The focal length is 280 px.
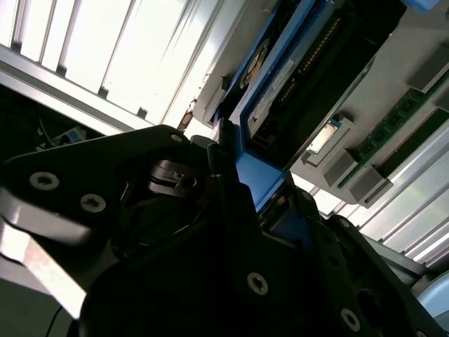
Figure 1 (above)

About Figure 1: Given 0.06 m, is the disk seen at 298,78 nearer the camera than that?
nope

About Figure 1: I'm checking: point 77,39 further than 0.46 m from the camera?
nope

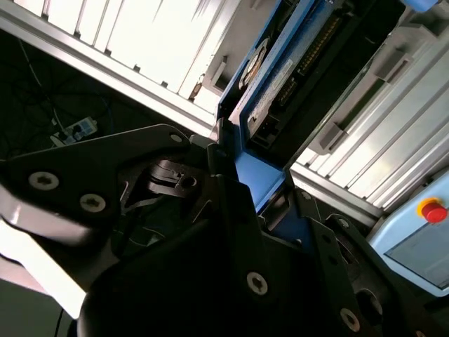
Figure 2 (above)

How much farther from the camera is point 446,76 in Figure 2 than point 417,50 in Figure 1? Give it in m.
0.127 m

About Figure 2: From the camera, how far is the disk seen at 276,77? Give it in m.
0.135 m

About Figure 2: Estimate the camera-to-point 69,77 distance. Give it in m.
1.184 m

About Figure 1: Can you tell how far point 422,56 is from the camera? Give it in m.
0.229 m

